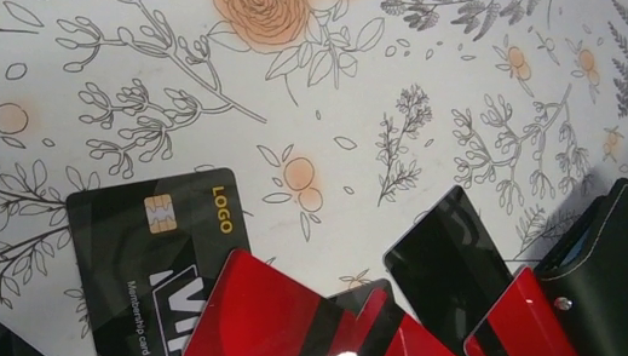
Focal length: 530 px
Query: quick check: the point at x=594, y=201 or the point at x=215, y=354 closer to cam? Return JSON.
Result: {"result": "point at x=215, y=354"}
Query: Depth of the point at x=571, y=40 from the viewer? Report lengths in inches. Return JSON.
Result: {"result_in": 11.4}
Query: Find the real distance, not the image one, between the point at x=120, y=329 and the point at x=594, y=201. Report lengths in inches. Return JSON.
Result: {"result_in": 9.2}
